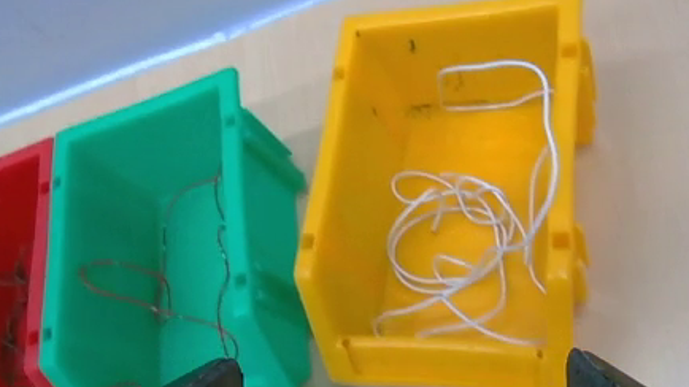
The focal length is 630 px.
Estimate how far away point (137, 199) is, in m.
0.39
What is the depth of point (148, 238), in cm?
39.5
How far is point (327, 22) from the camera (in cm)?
42.8
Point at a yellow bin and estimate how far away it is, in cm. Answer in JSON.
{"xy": [391, 124], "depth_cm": 34.9}
